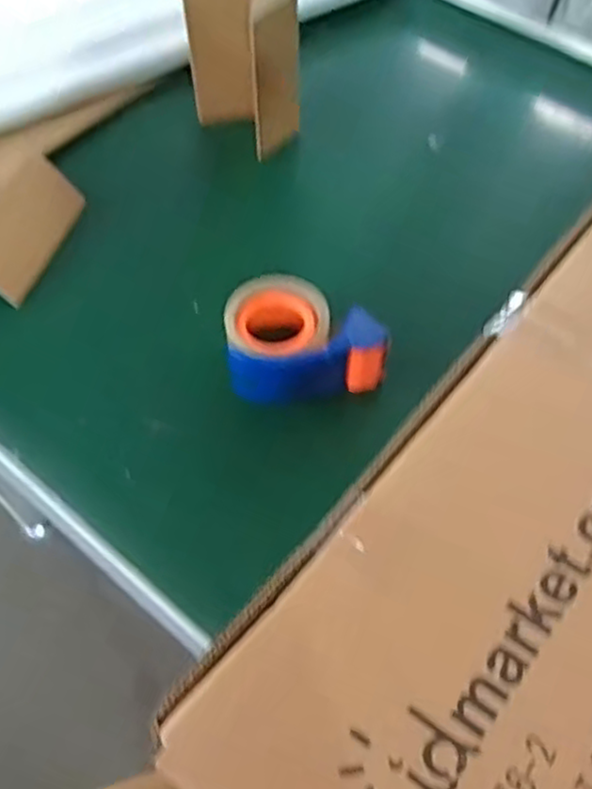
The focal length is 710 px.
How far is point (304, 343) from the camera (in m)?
0.613
